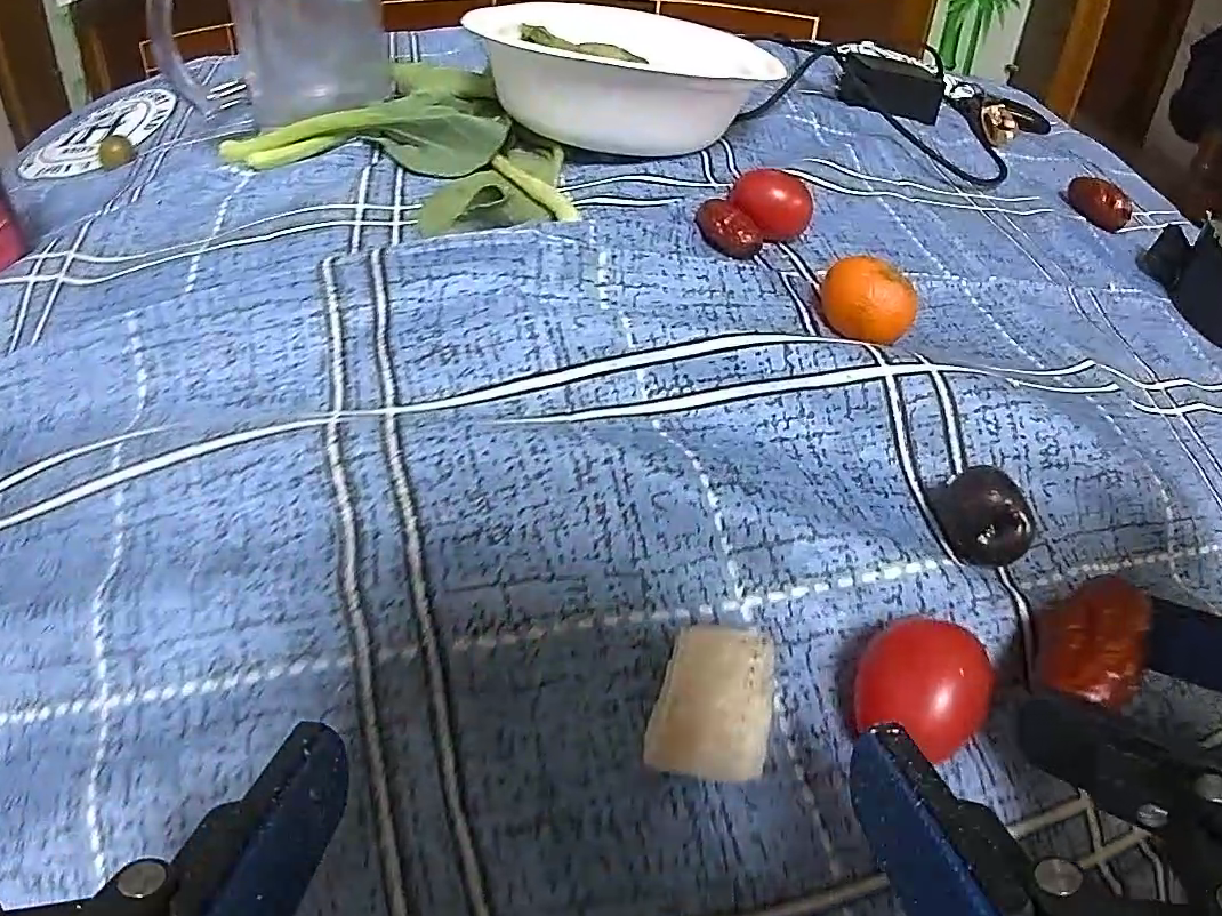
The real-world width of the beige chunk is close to 2.1 cm.
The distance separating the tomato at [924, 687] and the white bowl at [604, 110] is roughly 25.0 cm.
